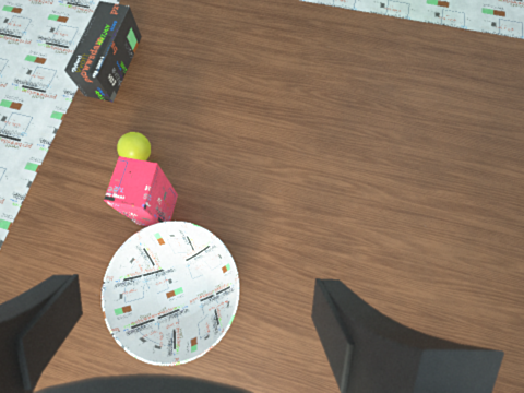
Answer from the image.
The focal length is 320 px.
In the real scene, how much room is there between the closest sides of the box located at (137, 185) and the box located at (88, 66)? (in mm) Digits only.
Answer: 150
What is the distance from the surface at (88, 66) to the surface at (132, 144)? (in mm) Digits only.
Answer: 127
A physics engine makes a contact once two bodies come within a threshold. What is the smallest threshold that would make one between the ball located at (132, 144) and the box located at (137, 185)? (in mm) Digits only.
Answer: 32
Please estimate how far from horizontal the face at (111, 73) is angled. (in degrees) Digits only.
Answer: 90
